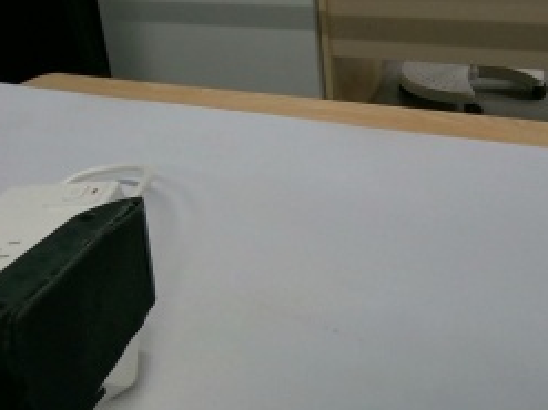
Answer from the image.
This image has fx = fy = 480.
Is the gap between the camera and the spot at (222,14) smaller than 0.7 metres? No
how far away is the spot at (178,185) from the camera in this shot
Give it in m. Depth: 0.403 metres.
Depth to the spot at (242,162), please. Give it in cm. About 42.0 centimetres.
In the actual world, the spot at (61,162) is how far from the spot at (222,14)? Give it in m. ~1.300 metres
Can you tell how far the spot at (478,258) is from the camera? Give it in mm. The depth is 283 millimetres.
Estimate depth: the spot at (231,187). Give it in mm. Estimated at 391 millimetres.
